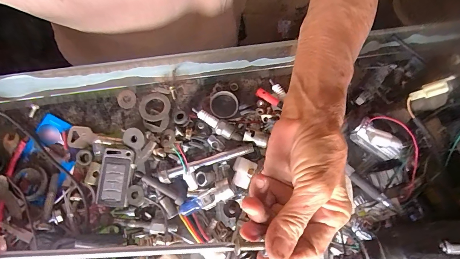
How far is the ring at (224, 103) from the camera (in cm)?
31.6
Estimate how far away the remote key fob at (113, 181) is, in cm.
29.8
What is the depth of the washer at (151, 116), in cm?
31.7
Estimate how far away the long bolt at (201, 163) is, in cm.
29.9
